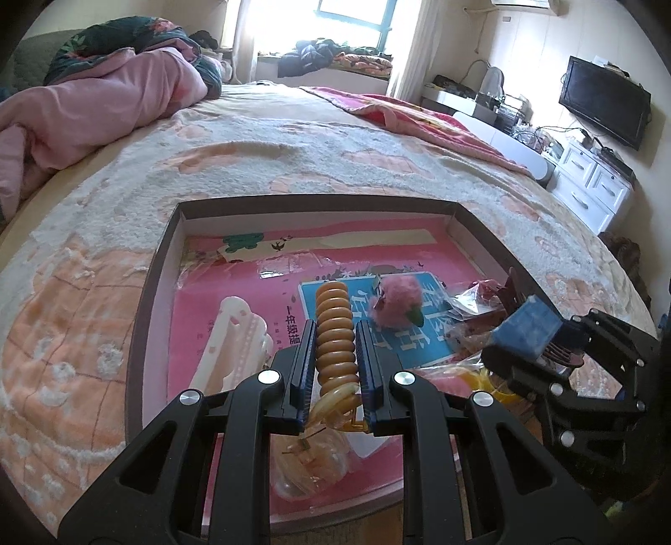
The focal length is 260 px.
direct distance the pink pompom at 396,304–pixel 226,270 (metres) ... 0.128
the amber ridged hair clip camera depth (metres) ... 0.113
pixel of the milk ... can't see any milk
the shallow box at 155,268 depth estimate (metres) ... 0.136
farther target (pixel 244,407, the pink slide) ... no pink slide in view
